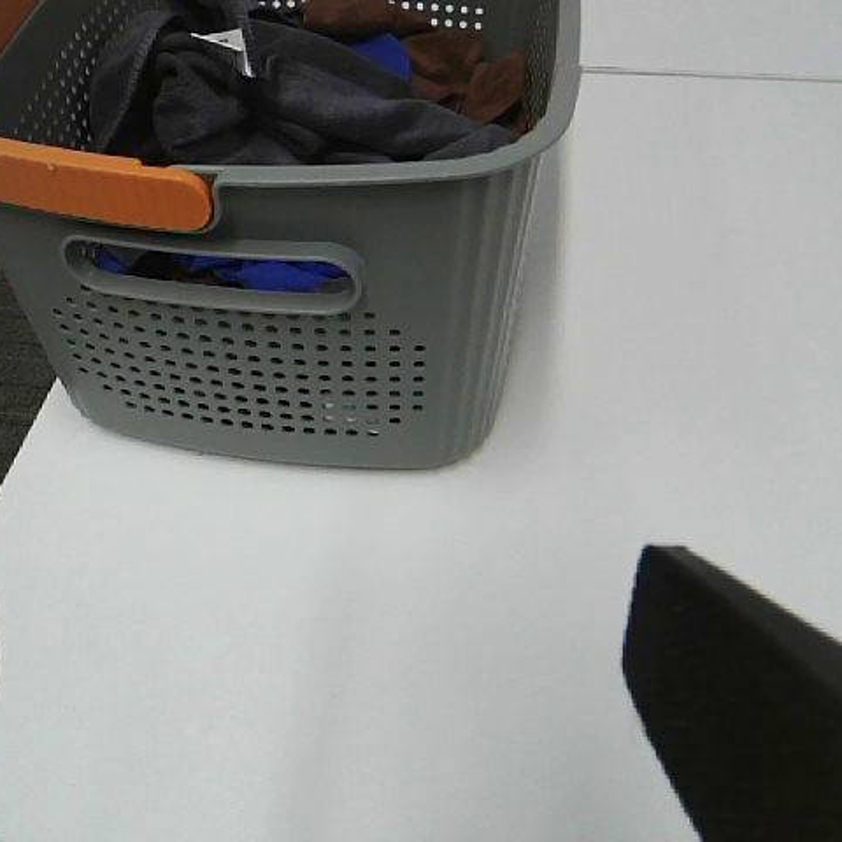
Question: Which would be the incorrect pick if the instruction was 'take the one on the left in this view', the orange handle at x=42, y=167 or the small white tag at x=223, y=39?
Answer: the small white tag

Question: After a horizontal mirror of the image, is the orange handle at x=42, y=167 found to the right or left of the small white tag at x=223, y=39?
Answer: right

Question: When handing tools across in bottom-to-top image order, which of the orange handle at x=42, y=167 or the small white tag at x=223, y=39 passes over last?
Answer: the small white tag

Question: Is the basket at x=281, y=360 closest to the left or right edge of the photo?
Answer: left

